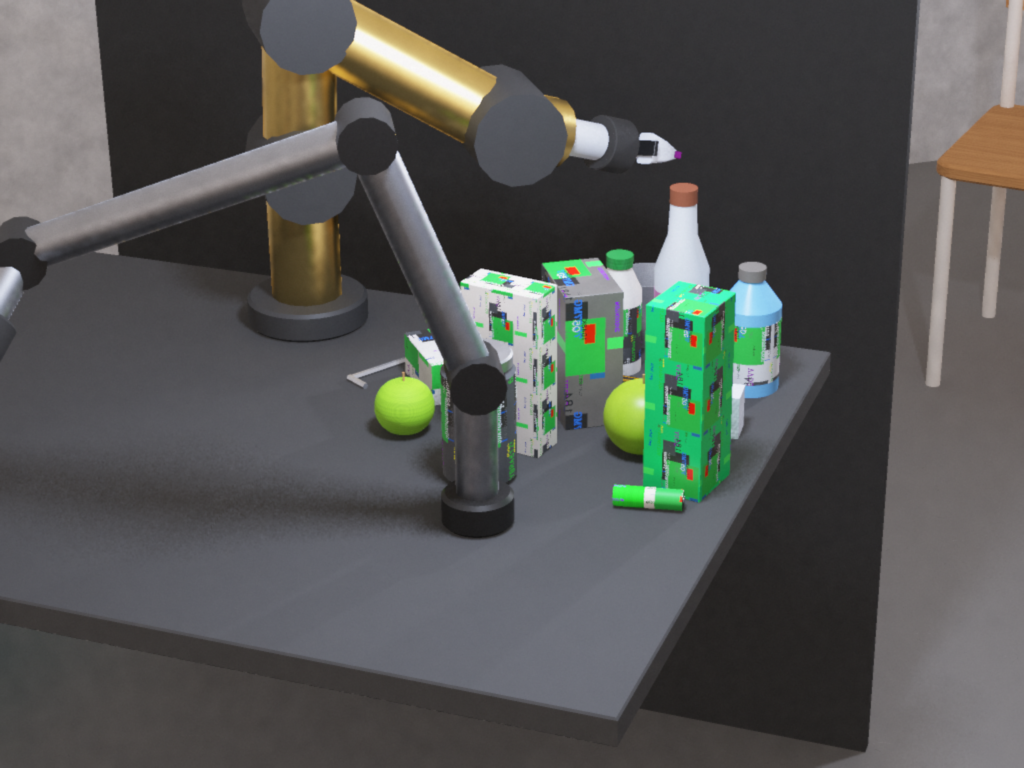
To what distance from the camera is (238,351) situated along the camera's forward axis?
2.54 m

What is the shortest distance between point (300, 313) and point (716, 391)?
0.60 metres

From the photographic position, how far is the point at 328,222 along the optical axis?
254.6cm

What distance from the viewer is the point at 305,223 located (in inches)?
98.87

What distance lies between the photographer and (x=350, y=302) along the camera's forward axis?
2.58 meters

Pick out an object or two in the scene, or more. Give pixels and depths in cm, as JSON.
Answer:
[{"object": "hex key", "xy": [373, 370], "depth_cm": 248.0}, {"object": "box", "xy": [586, 339], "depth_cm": 230.7}]

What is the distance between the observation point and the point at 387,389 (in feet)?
7.60

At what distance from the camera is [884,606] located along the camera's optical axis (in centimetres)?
352.8

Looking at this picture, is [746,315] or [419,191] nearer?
[746,315]

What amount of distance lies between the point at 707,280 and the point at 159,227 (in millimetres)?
639

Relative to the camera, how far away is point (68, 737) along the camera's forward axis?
3215 millimetres

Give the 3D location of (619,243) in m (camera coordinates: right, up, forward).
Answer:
(0.146, 0.191, 2.967)

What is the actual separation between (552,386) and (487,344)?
0.19 metres

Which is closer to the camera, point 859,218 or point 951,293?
point 859,218

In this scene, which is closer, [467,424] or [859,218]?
[467,424]

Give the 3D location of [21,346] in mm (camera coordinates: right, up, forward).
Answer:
(-576, 44, 2563)

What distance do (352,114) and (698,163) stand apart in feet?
3.28

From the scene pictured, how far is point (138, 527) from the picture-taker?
2.16 m
